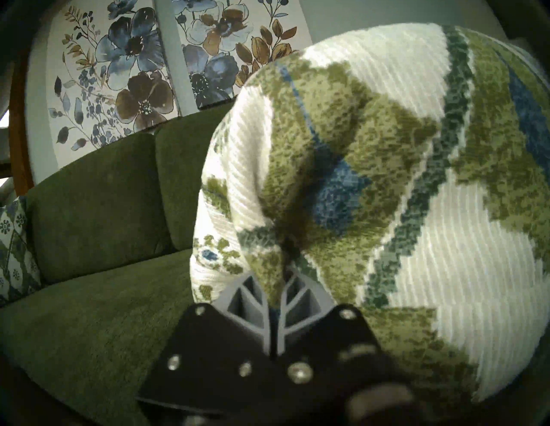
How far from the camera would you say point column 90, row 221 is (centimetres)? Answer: The depth is 59.8 cm.
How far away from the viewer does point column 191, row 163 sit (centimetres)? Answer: I'd estimate 62.8 cm.
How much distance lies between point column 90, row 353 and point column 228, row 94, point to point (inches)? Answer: Around 41.0 in.
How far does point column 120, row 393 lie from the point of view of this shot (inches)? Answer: Around 5.3 in.
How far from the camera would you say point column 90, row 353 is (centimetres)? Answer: Depth: 18.5 cm.
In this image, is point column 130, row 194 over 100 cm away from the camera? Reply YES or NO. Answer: NO
